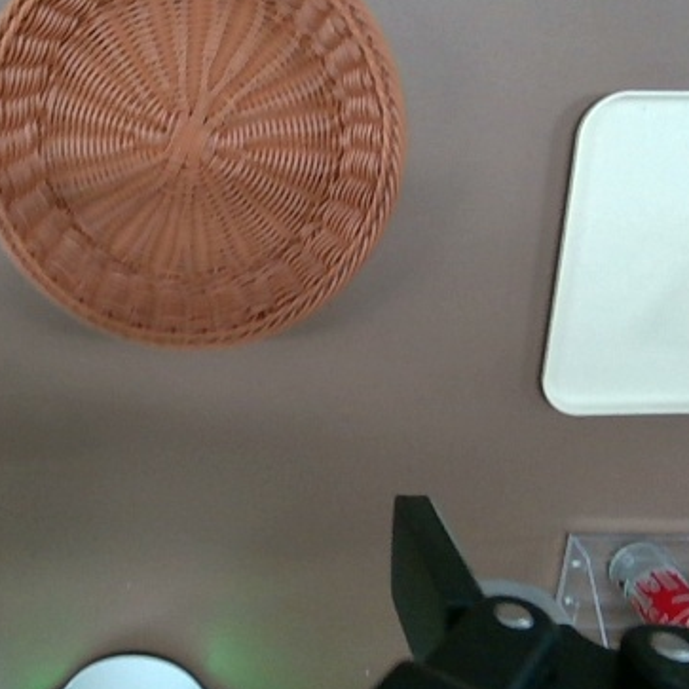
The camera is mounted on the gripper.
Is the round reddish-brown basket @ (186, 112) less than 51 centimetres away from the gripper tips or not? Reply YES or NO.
YES
